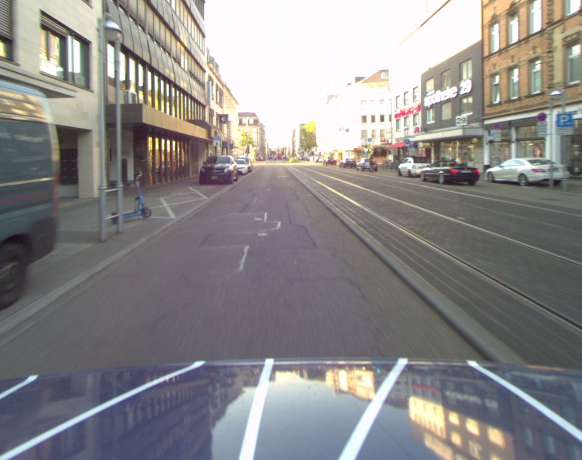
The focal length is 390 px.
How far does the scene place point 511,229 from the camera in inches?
331

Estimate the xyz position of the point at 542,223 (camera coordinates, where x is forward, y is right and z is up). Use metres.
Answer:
(9.26, 5.60, 0.23)

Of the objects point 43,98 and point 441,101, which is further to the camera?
point 441,101

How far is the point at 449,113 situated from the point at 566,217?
29.7 metres

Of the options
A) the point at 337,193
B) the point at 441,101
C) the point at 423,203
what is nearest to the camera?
the point at 423,203

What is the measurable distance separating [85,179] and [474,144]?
29.6 metres

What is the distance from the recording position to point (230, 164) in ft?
77.1

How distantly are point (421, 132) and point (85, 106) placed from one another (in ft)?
120

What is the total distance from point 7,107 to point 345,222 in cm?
708

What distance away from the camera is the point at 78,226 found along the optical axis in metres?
9.70

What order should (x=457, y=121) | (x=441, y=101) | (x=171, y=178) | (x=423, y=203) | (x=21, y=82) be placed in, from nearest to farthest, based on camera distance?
(x=21, y=82), (x=423, y=203), (x=171, y=178), (x=457, y=121), (x=441, y=101)

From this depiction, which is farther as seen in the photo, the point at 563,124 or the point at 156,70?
the point at 156,70

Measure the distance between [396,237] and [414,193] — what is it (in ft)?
29.8

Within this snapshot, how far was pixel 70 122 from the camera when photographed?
12272 mm

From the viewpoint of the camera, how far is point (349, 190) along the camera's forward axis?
17.2 m

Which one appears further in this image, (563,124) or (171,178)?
(171,178)

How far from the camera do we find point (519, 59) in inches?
1006

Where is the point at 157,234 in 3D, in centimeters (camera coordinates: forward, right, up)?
(884, -302, -7)

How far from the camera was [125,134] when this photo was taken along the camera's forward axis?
784 inches

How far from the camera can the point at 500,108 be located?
28.4 metres

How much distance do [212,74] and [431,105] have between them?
921 inches

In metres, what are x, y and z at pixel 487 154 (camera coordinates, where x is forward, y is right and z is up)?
(30.78, 15.10, 6.01)

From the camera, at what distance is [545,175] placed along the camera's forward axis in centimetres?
1909
